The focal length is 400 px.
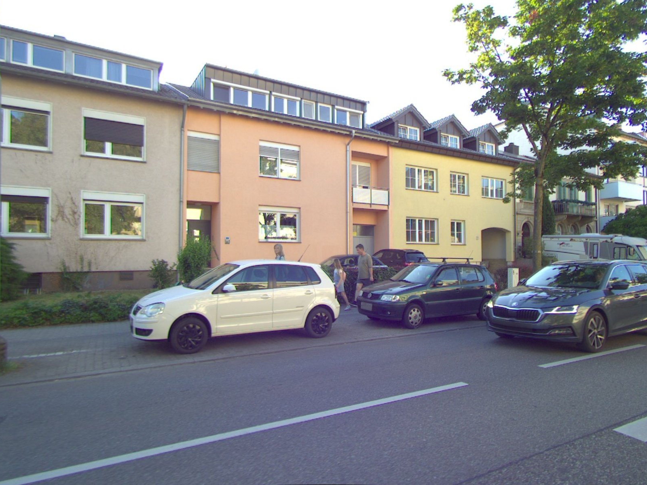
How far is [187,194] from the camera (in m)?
17.5

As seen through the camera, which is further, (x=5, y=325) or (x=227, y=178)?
(x=227, y=178)

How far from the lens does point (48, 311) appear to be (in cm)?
884

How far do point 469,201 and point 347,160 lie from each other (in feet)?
31.7

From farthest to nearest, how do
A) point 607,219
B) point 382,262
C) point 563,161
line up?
point 607,219, point 382,262, point 563,161

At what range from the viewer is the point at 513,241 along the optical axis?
1111 inches

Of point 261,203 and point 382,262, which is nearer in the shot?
point 382,262

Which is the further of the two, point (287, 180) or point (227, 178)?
point (287, 180)

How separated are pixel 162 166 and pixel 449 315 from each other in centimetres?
1308

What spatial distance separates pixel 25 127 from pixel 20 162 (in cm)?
488

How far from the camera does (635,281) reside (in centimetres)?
704

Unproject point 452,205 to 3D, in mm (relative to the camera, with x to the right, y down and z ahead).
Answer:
(8240, -2228, 25243)

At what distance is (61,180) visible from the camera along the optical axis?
15.2m

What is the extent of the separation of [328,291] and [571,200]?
99.4 ft

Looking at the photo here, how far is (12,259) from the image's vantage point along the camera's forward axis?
12527mm

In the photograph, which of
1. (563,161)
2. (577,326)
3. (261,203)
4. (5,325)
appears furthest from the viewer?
(261,203)

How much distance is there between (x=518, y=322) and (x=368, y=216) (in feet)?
54.4

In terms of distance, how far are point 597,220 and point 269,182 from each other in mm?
29864

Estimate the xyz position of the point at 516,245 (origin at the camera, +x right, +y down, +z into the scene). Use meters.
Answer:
(13.85, 0.23, 28.39)

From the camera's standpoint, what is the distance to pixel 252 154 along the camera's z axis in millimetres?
18808

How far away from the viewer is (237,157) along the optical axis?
60.4 feet

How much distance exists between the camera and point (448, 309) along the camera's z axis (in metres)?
9.30

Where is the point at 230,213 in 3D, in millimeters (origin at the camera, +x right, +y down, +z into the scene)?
(-4250, -1287, 18219)
